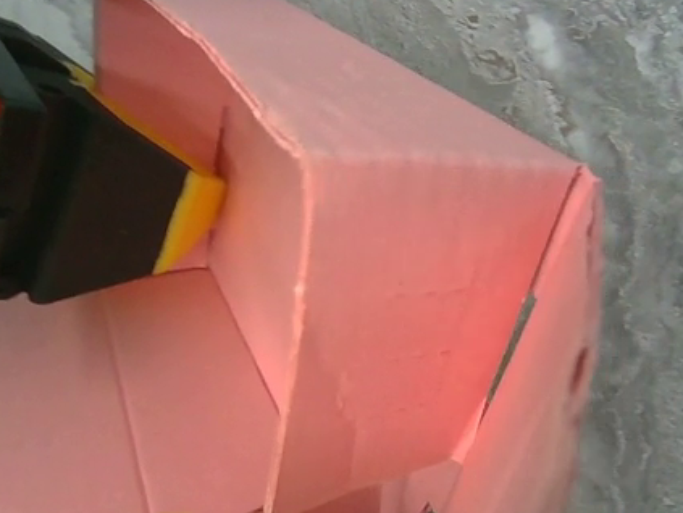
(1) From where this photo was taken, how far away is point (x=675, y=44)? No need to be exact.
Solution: 11 inches.
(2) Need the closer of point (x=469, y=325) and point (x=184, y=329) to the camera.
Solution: Point (x=469, y=325).
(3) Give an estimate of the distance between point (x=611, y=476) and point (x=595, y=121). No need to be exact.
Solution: 6 inches.
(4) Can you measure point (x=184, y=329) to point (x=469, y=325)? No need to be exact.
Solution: 5 inches.
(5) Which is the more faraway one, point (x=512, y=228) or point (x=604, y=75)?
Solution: Point (x=604, y=75).
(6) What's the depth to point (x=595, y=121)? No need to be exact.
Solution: 11 inches.
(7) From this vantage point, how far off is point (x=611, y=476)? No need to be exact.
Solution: 8 inches.
